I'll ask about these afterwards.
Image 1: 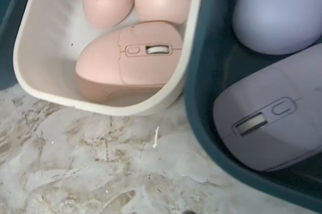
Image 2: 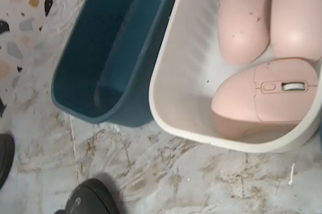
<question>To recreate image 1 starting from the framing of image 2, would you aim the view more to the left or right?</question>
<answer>right</answer>
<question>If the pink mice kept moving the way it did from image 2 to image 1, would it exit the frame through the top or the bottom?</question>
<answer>the top</answer>
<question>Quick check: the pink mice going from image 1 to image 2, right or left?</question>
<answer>right</answer>
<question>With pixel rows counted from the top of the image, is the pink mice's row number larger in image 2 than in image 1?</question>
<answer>yes</answer>
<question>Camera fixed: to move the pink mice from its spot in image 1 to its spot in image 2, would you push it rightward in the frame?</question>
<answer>yes</answer>
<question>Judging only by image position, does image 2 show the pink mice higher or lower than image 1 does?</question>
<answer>lower</answer>
